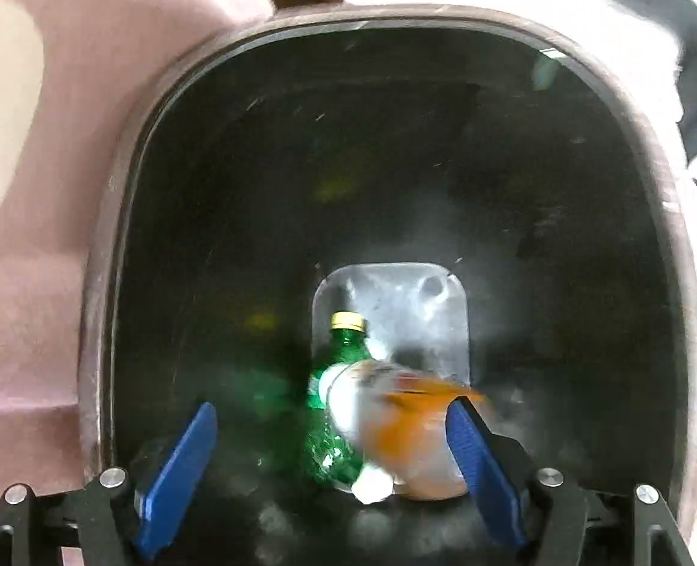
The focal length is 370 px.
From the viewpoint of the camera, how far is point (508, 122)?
0.16 meters

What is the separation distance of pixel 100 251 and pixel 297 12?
0.12m

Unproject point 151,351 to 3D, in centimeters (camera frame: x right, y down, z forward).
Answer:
(-7.5, 2.5, 12.5)

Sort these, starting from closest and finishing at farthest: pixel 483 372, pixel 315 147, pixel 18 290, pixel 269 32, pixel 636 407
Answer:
pixel 18 290, pixel 636 407, pixel 269 32, pixel 315 147, pixel 483 372

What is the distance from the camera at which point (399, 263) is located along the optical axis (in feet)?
1.23

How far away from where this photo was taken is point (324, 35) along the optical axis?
0.422 ft

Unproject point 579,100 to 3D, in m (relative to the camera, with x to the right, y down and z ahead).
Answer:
(0.096, -0.077, 0.118)

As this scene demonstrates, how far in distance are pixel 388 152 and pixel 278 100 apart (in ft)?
0.25

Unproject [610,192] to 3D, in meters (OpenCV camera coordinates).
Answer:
(0.106, -0.038, 0.120)

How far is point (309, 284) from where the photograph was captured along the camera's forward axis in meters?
0.36

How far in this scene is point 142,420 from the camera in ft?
0.37

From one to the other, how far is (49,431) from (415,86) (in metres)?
0.20

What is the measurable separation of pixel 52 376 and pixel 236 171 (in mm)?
132

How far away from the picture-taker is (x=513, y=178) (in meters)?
0.19

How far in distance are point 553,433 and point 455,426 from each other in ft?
0.37

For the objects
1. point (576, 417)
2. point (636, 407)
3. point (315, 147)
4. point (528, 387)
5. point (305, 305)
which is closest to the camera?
point (636, 407)

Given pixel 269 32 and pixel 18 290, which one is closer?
pixel 18 290

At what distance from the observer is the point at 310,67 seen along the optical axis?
0.471 ft

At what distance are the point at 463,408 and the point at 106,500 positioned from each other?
0.10 m

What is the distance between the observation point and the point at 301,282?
1.095 feet

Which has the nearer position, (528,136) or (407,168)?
(528,136)

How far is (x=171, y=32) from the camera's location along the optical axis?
10.9 centimetres

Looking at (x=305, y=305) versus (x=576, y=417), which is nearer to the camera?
(x=576, y=417)
